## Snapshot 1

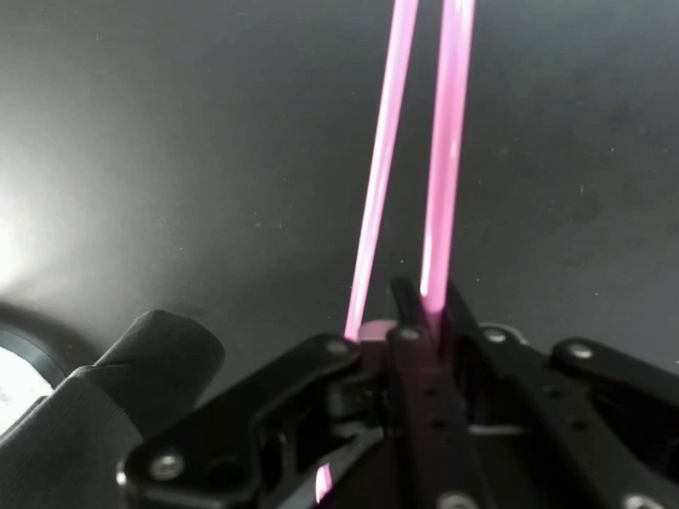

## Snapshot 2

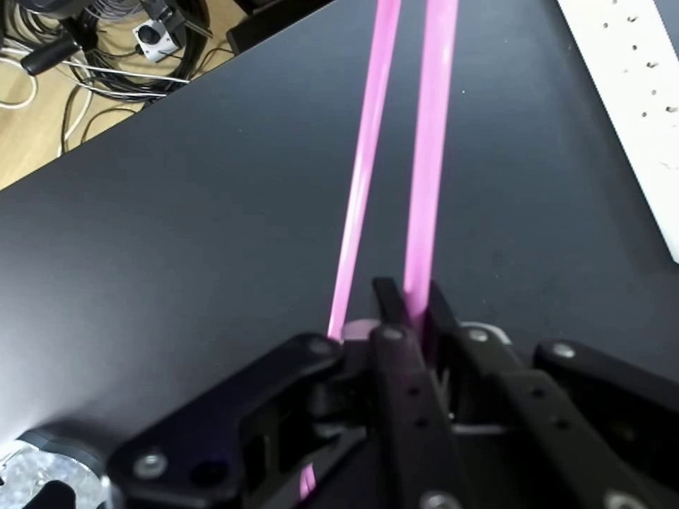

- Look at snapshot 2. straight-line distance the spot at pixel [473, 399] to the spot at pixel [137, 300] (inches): 19.8
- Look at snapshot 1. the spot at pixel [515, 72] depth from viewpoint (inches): 12.3
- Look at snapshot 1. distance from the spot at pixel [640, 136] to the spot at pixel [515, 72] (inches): 3.4
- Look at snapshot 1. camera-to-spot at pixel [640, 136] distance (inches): 12.5
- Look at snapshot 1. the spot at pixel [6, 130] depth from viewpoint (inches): 15.0
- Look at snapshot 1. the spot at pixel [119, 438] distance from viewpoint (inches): 9.0
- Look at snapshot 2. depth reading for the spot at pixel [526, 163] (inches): 19.9
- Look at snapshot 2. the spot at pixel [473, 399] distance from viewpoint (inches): 4.5
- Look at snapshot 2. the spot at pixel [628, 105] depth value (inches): 18.6
